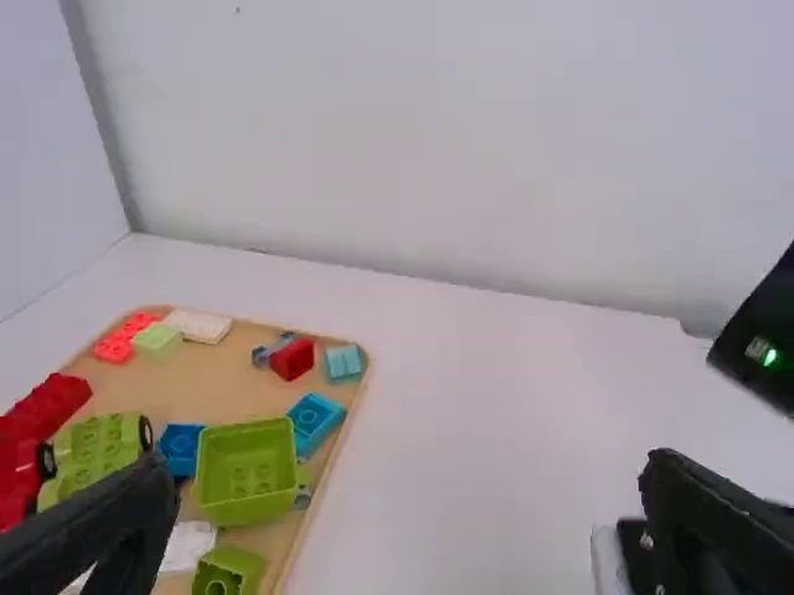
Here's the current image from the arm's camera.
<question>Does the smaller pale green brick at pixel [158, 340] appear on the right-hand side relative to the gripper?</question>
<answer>No.</answer>
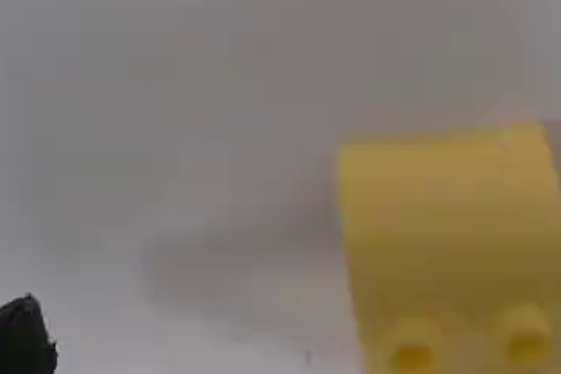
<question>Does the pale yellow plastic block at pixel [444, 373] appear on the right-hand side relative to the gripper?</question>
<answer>Yes.</answer>
